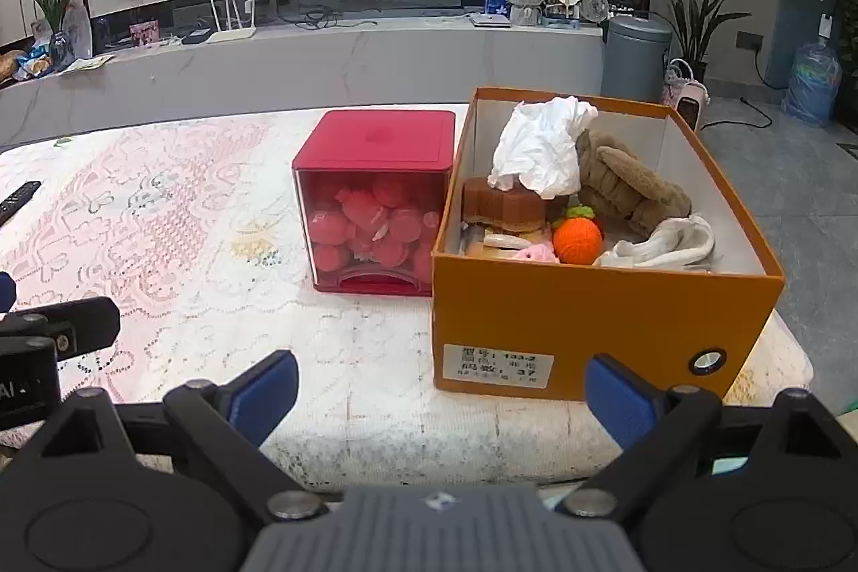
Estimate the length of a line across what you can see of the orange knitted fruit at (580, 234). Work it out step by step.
Physical size ≈ 4.2 cm
Opposite edges: (552, 234), (602, 234)
Size in the image = 602 - 552 = 50 px
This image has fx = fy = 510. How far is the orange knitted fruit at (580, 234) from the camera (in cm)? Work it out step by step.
Depth = focal length · physical size / size in the image = 510 · 4.2 / 50 = 42.8 cm
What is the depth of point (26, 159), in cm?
64.3
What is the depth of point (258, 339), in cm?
35.7
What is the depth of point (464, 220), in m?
0.435
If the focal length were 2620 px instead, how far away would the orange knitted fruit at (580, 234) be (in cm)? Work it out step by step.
Depth = focal length · physical size / size in the image = 2620 · 4.2 / 50 = 220.1 cm
